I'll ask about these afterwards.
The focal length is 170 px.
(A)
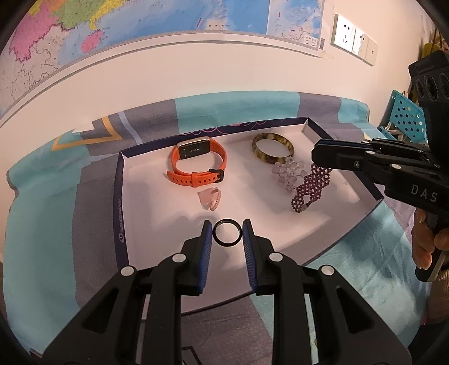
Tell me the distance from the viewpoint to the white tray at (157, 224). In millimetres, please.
157 millimeters.
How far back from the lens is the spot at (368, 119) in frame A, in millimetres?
430 millimeters.
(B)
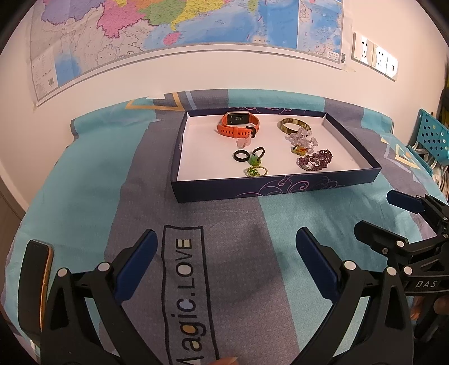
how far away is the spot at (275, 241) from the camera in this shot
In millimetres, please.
151 millimeters.
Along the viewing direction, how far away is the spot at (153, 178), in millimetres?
208 millimeters.
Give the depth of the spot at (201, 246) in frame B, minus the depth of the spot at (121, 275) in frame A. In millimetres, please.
88 millimeters.
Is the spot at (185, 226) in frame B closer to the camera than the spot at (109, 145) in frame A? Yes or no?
Yes.
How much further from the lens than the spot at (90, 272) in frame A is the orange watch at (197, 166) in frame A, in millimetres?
97 millimeters.
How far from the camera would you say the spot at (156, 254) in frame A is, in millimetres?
138 millimeters.
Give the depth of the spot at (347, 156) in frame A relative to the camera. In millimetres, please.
103 millimeters.
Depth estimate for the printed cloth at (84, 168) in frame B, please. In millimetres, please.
226 millimeters.
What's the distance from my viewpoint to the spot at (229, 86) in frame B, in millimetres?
350 millimeters.
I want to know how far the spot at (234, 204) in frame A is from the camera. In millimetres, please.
179 millimeters.
